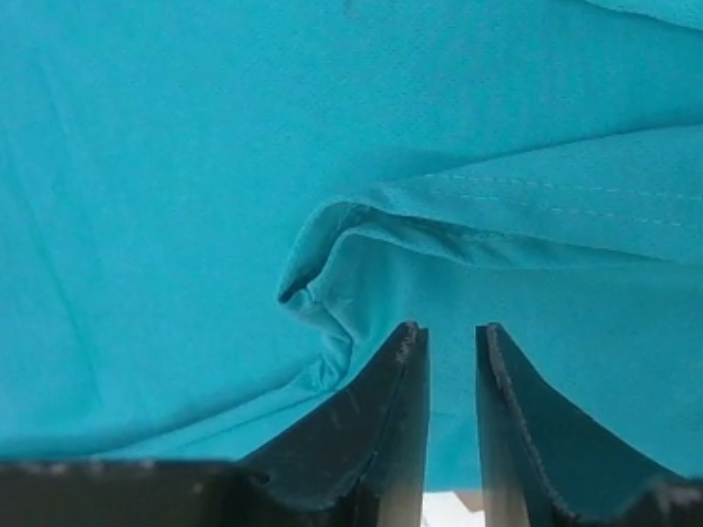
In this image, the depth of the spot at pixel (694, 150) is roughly 6.7 inches.
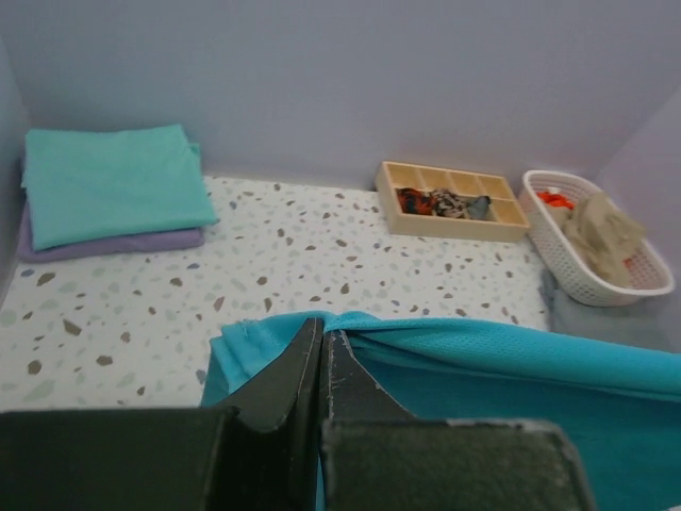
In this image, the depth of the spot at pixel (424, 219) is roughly 31.7 inches.
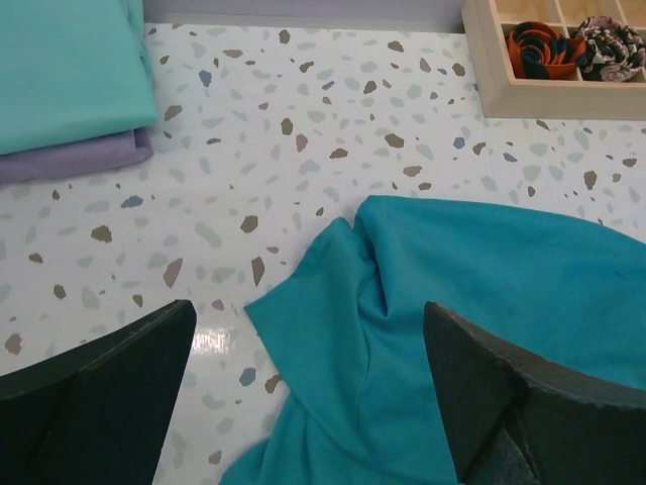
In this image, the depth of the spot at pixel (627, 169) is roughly 17.0 inches.
